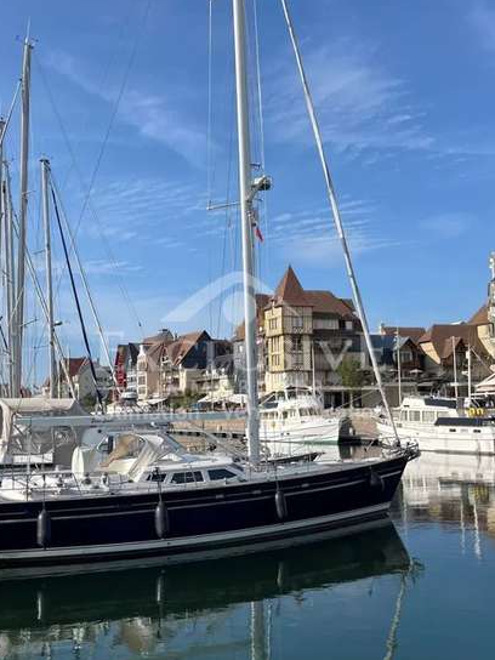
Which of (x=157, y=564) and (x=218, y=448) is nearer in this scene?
(x=157, y=564)

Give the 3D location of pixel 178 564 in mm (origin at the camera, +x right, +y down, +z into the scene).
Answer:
(-1848, 6335, 18858)

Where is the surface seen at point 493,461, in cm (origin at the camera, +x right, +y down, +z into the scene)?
(1502, 807, 4311)

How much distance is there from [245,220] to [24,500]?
32.6 ft

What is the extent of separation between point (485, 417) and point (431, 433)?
402cm

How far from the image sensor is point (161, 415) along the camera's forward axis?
21.9 metres

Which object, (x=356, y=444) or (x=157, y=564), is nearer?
(x=157, y=564)

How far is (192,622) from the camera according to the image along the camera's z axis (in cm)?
1468

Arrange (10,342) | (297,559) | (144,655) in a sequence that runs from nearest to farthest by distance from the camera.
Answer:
1. (144,655)
2. (297,559)
3. (10,342)

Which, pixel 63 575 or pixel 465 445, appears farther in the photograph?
pixel 465 445

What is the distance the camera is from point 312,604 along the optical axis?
15622 mm

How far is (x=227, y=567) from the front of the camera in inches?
739

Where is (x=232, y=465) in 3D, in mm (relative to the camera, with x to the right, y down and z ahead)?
(-438, 3907, 20241)

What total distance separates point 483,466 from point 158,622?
30972 millimetres

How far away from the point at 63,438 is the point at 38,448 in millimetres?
871

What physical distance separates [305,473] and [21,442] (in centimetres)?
946

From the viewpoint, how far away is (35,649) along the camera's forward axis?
43.5 feet

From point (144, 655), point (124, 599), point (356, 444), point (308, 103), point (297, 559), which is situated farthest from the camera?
point (356, 444)

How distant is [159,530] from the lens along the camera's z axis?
60.6 feet

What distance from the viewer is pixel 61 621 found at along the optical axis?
48.6 feet

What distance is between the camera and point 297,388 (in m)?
79.1

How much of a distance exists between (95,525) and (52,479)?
274 cm

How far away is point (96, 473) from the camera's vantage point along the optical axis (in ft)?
66.5
